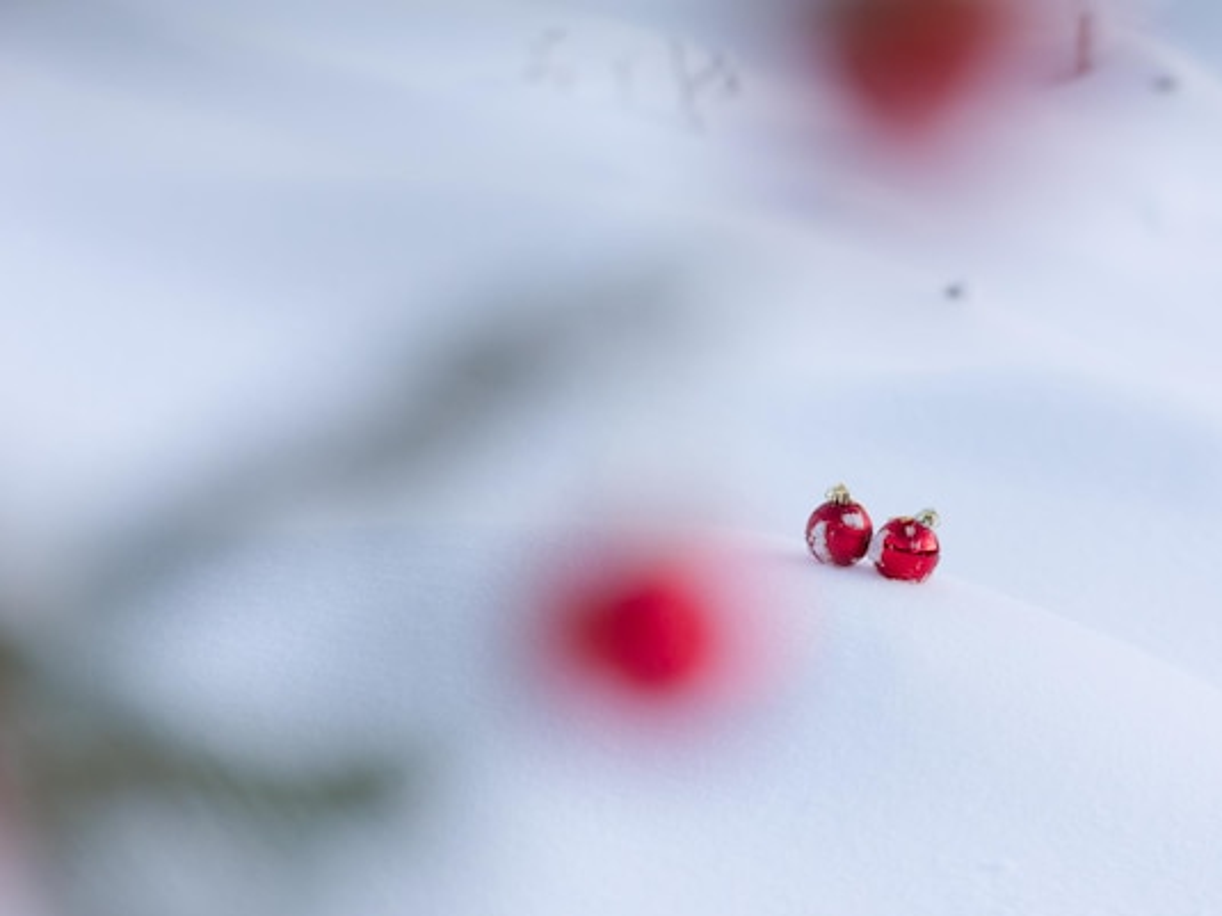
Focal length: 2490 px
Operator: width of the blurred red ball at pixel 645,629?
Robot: 3.7 centimeters
